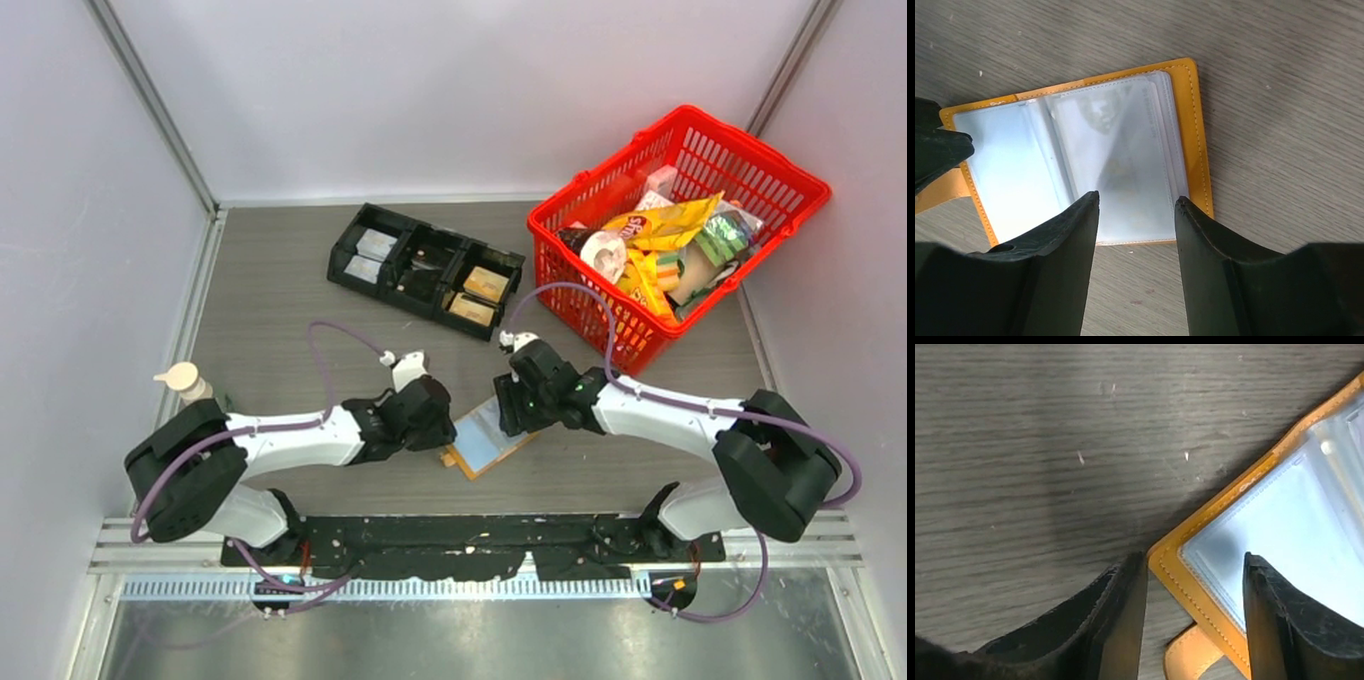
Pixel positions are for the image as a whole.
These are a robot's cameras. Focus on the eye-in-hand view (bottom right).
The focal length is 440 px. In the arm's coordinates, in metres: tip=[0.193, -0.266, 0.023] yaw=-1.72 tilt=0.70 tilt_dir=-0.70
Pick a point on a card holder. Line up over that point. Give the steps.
Card holder: at (1347, 497)
Spot straight below the gripper: (1187, 561)
Gap right in the picture ≈ 0.067 m
Gap up in the picture ≈ 0.015 m
Picture right, in the arm's axes = (cos(yaw), sin(yaw)) = (cos(-1.72), sin(-1.72)) = (-0.149, -0.989)
Picture up, in the arm's axes = (-sin(yaw), cos(yaw)) = (0.989, -0.149)
Move = gap right × picture right + gap up × picture up = 0.067 × (-0.149, -0.989) + 0.015 × (0.989, -0.149) = (0.005, -0.068) m
Target = tip + move = (0.193, -0.266) + (0.005, -0.068) = (0.198, -0.334) m
Length of the move = √(0.005² + (-0.068)²) = 0.068 m
Lined up to begin with (within 0.02 m)? 0.068 ≥ 0.02, so no
